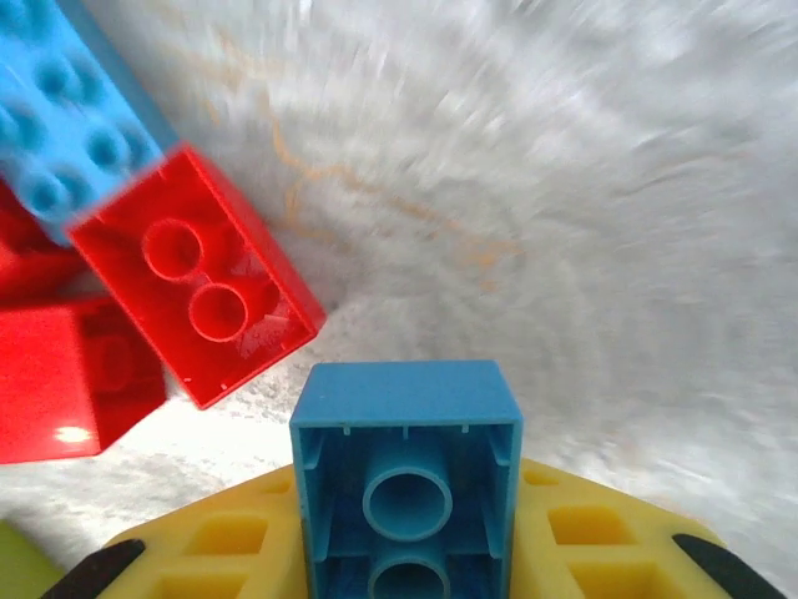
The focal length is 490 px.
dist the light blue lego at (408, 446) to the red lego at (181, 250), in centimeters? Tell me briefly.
From the light blue lego at (408, 446) to the red lego at (181, 250) it is 6.7 centimeters.
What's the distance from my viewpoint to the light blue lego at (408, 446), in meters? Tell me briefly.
The estimated depth of the light blue lego at (408, 446) from the camera is 0.072 meters.
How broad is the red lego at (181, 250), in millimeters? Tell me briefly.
The physical width of the red lego at (181, 250) comes out to 46 millimeters.
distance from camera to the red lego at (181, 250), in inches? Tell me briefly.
From the lens, the red lego at (181, 250) is about 4.1 inches away.
